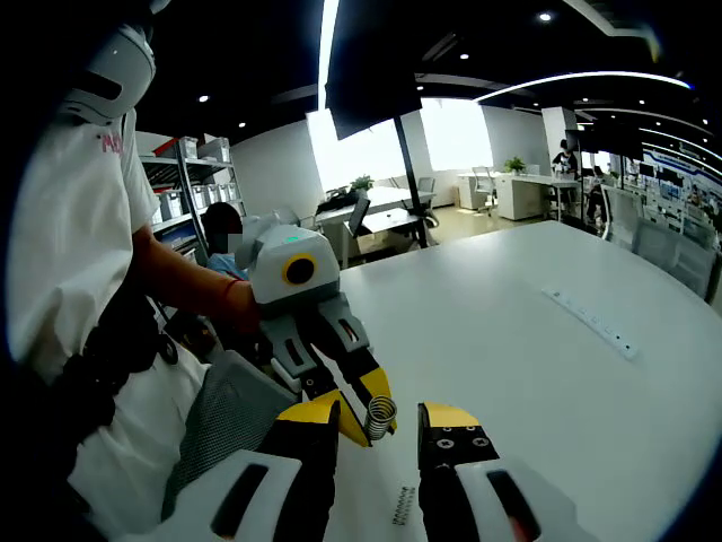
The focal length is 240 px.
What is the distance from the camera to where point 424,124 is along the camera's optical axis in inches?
144.74

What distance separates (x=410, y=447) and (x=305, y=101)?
181.79 inches

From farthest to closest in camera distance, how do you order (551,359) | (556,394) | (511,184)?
1. (511,184)
2. (551,359)
3. (556,394)

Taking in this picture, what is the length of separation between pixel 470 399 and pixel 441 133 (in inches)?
190.22

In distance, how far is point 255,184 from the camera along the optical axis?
144.01 inches

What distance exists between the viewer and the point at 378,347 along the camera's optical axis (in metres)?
0.45

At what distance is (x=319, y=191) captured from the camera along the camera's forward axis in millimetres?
3916

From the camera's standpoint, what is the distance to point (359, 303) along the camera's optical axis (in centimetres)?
60.8

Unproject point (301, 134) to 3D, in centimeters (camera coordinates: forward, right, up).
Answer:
(340.8, -120.9, 267.3)

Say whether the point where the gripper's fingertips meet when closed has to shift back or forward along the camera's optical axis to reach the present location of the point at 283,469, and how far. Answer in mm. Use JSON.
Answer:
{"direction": "back", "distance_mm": 73}

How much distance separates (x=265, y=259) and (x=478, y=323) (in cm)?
41.8

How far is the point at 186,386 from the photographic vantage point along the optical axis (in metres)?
0.19

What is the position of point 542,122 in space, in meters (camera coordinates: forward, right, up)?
(3.567, 4.086, 3.989)

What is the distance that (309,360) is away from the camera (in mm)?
168

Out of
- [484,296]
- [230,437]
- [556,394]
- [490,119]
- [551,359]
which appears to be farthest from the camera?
[490,119]

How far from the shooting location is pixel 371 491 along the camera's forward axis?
0.21 metres

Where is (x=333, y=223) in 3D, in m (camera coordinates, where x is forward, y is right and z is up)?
(2.155, -0.355, 0.614)

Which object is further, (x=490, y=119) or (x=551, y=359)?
(x=490, y=119)

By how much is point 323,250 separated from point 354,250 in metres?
2.55

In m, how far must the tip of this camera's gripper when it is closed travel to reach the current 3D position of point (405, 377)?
0.27

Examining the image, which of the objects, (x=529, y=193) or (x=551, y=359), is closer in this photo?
(x=551, y=359)

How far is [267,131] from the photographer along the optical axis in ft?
10.75

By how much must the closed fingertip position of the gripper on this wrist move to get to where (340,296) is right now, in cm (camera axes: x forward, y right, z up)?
(9.2, -3.3, 5.5)

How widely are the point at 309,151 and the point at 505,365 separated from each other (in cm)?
428.7

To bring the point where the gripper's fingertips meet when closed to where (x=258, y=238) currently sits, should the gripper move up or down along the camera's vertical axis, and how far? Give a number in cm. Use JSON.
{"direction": "up", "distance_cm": 10.2}

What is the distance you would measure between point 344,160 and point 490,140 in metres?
3.07

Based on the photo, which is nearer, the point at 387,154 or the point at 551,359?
the point at 551,359
